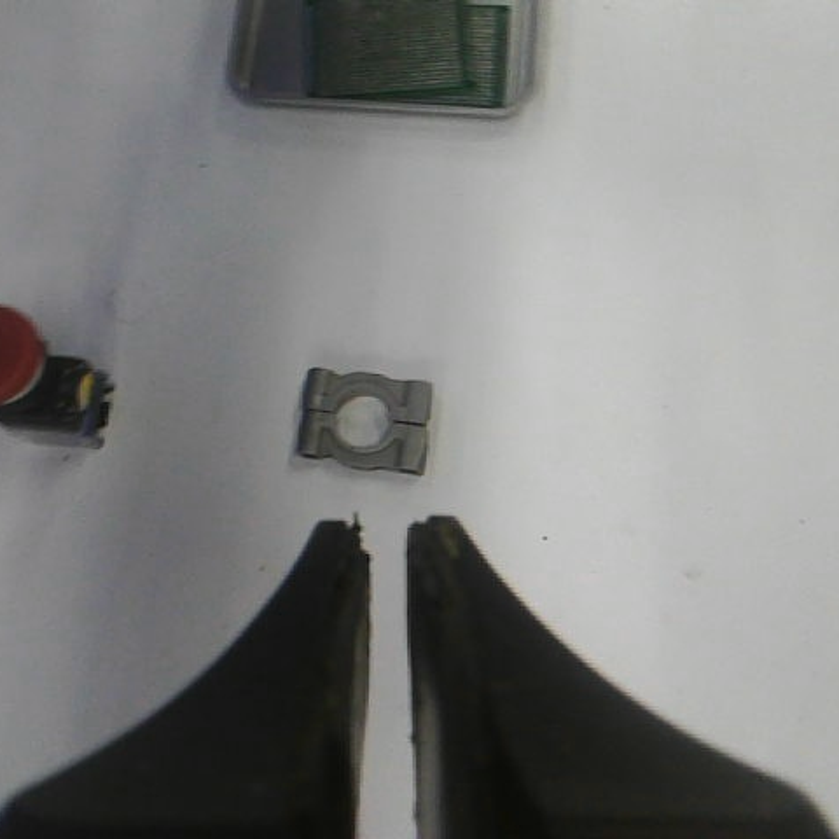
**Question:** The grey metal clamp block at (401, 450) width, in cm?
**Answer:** 5.1 centimeters wide.

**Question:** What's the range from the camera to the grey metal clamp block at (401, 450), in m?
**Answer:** I'd estimate 0.342 meters.

